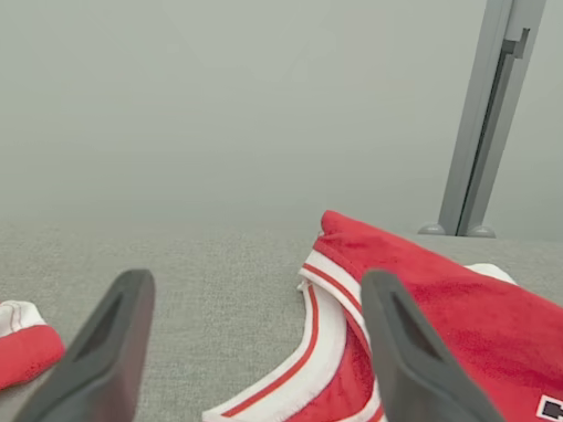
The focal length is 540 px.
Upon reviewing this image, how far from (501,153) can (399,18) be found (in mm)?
222

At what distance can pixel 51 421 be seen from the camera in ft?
0.224

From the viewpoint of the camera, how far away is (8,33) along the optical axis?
0.650 metres

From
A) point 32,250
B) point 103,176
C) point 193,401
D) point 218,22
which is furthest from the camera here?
point 103,176

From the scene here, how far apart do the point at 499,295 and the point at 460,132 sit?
46.0cm

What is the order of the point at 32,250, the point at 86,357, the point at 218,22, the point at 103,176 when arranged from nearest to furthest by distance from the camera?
the point at 86,357 → the point at 32,250 → the point at 218,22 → the point at 103,176

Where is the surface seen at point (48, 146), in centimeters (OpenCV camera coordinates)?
(-30.6, -8.4, 70.9)

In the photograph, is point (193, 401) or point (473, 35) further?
point (473, 35)

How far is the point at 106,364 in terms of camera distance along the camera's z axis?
77 millimetres

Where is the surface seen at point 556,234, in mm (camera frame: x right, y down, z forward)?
(387, 35, 764)

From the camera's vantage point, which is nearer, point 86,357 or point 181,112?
point 86,357

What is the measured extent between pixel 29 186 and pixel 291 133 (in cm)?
36.3

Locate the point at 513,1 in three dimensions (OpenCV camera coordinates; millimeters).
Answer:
(268, -241, 644)

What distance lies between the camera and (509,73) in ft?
2.224

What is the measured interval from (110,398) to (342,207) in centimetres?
67.2

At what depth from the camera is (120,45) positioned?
25.89 inches

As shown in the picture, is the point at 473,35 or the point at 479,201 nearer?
the point at 473,35

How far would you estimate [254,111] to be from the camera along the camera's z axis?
689mm

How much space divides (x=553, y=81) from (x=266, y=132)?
1.175 ft

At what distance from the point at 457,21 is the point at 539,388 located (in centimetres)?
50.1

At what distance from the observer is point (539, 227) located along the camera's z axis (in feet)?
2.483

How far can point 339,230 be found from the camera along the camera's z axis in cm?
32.6

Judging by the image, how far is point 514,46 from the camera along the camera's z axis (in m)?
0.665
